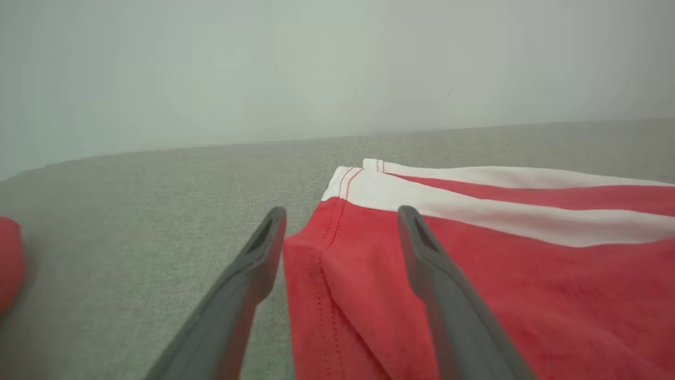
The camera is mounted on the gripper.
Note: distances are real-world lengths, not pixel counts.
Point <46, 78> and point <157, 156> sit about 12.4 in from each other.
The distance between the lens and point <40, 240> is 7.3 in.
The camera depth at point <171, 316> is 5.2 in.
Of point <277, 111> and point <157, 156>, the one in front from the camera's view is point <157, 156>.
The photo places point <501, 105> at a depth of 19.4 in.
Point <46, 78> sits 15.8 in from the camera.
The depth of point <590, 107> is 20.1 in.
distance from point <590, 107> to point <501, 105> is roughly 7.3 in
